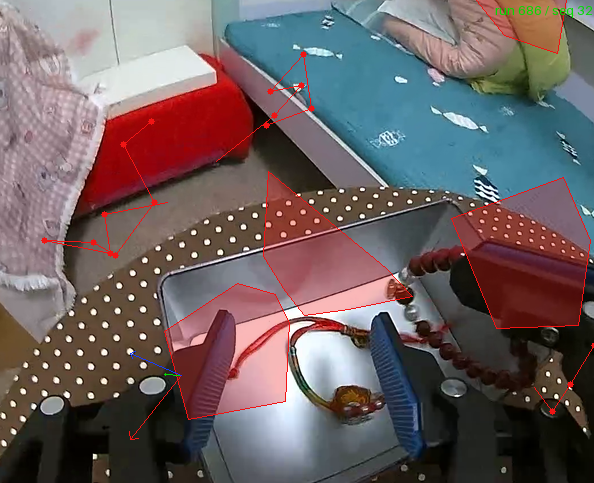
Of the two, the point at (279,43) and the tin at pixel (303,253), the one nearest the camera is the tin at pixel (303,253).
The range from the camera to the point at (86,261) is 0.985 meters.
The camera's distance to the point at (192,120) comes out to 1.027 meters.
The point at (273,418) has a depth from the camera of 0.156 meters.
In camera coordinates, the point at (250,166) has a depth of 1.290 meters.
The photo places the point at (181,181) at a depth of 1.215 meters.
